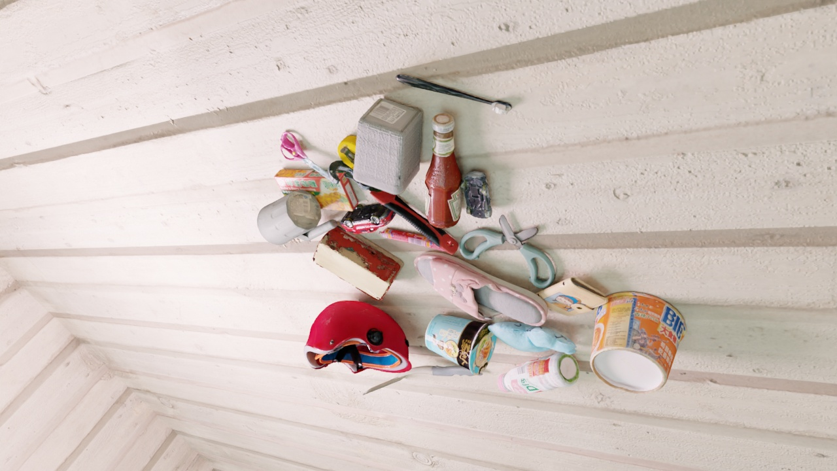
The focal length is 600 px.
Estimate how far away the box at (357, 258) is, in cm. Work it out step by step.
Opposite edges: (321, 238), (392, 282)
Physical size across the line of sight ≈ 17.0 cm
Apparent size = √((392 − 321)² + (282 − 238)²) = 84 px
Depth = focal length × physical size / apparent size = 600 × 17.0 / 84 = 121.4 cm
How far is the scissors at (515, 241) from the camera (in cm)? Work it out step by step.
Opposite edges: (462, 236), (556, 274)
Physical size across the line of sight ≈ 17.8 cm
Apparent size = √((556 − 462)² + (274 − 236)²) = 101 px
Depth = focal length × physical size / apparent size = 600 × 17.8 / 101 = 105.7 cm
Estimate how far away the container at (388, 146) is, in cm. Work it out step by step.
Opposite edges: (388, 99), (388, 192)
Physical size across the line of sight ≈ 14.8 cm
Apparent size = 192 − 99 = 93 px
Depth = focal length × physical size / apparent size = 600 × 14.8 / 93 = 95.5 cm
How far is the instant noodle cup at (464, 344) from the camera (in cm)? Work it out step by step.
Opposite edges: (429, 321), (492, 355)
Physical size across the line of sight ≈ 14.6 cm
Apparent size = √((492 − 429)² + (355 − 321)²) = 72 px
Depth = focal length × physical size / apparent size = 600 × 14.6 / 72 = 121.7 cm
